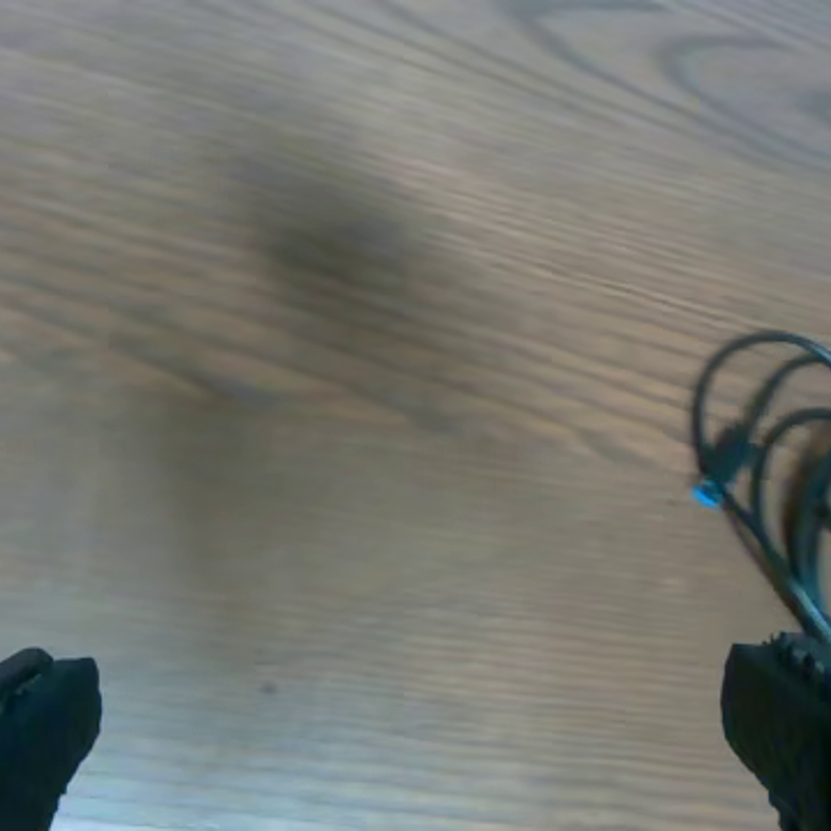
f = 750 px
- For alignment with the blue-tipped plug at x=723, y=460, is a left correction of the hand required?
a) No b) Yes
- a
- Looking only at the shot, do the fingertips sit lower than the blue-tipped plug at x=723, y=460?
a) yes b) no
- a
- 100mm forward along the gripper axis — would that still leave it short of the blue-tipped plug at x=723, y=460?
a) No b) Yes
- b
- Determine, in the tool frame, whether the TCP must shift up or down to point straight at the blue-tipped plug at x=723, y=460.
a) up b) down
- b
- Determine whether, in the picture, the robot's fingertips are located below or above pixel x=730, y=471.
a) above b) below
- b
